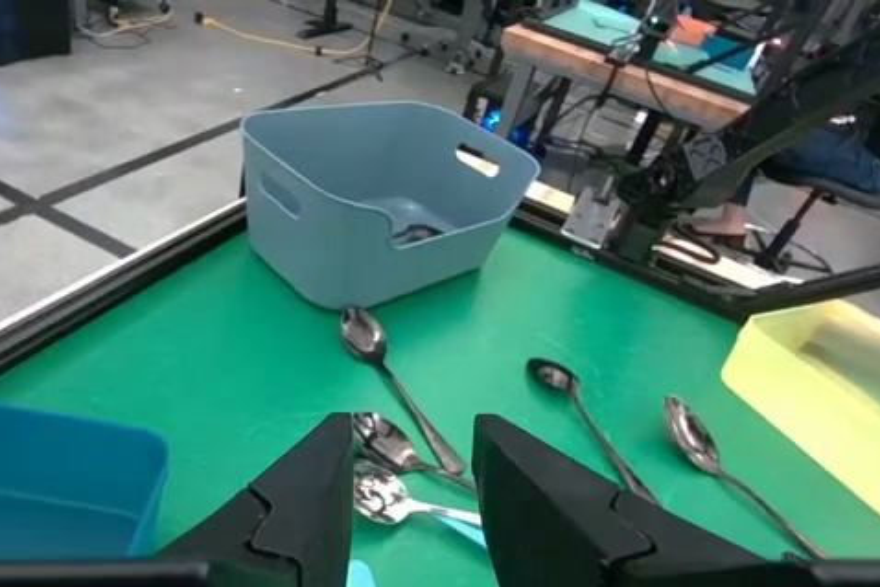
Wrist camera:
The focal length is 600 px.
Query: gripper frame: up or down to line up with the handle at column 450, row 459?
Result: Down.
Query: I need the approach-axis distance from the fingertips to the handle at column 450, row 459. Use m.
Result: 0.272 metres.
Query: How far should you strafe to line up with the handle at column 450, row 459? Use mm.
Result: Right by 53 millimetres.
